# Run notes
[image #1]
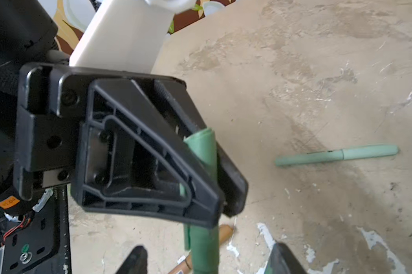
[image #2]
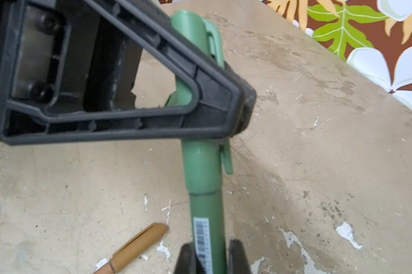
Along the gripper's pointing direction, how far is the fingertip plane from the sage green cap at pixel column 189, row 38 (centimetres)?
2.8 cm

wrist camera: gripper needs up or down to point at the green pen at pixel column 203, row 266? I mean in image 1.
Down

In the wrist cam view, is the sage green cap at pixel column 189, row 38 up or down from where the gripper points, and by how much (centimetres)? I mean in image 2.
6.7 cm up

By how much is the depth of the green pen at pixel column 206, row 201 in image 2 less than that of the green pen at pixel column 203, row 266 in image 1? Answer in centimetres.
3.4 cm

